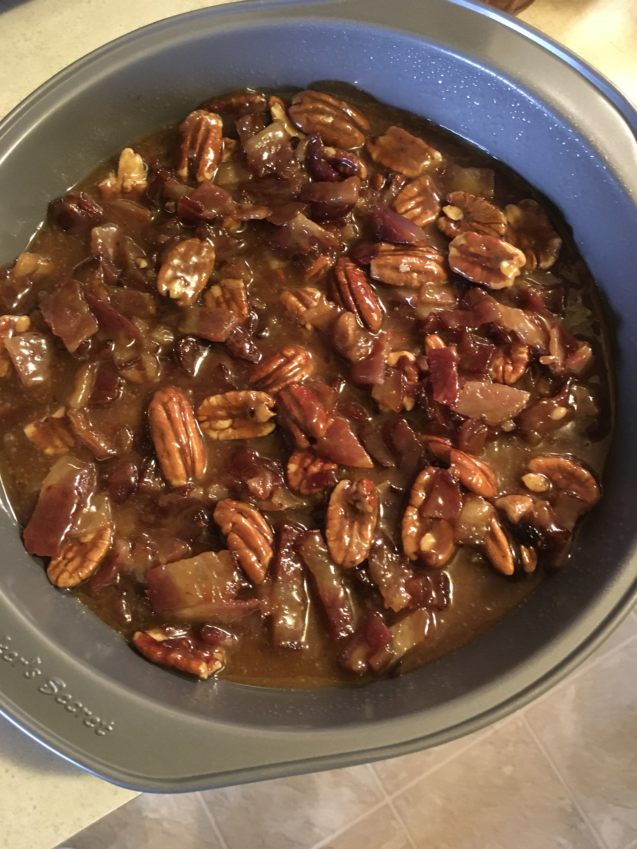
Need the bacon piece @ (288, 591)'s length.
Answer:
About 4.0 centimetres
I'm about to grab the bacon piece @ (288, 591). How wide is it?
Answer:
About 1.1 centimetres
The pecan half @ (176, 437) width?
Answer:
About 1.6 centimetres
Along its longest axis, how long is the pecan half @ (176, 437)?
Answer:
About 3.2 centimetres
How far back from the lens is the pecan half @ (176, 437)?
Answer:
About 28.6 centimetres
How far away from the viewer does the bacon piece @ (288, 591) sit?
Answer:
About 28.0 centimetres
